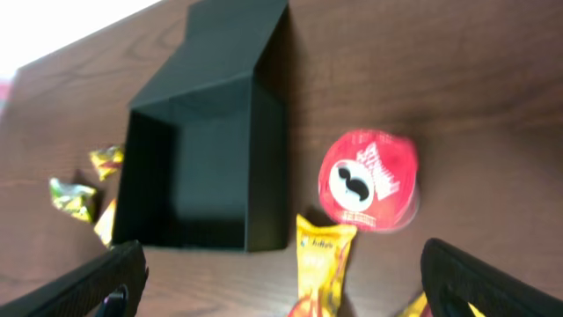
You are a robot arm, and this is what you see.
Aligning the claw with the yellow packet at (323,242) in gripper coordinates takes 4 centimeters right and 12 centimeters down.
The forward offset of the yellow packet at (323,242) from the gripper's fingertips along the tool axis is 14 centimeters.
